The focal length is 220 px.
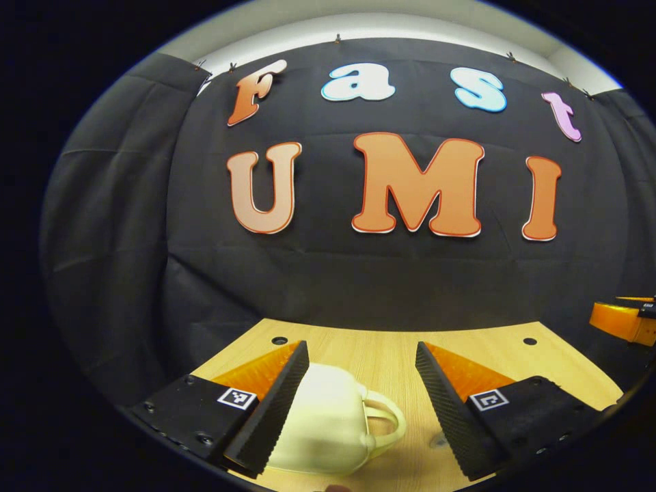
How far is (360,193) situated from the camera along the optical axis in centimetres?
61.1

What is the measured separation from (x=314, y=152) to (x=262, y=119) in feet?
0.929

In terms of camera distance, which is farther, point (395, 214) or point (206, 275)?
point (206, 275)

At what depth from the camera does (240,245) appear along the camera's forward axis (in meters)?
0.782

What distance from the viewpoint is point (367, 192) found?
60.1 centimetres

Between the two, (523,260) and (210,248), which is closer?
(523,260)

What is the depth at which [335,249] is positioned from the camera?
2.241ft

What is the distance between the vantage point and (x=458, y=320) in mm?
632

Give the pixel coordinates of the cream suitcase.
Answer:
(331, 427)

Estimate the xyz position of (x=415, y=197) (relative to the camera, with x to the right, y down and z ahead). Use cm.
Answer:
(23.9, -15.6, 56.2)

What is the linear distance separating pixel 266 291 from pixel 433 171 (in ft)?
2.439

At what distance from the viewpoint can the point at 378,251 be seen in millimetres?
643

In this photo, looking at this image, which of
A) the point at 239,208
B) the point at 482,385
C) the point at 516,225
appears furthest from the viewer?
the point at 239,208

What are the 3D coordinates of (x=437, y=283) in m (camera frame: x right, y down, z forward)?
(0.349, 0.137, 0.628)

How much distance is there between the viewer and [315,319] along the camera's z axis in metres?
0.795

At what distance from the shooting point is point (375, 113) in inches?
21.10

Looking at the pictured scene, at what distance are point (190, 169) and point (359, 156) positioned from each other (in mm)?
733

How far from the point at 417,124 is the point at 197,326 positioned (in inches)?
49.55

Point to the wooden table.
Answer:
[378,355]
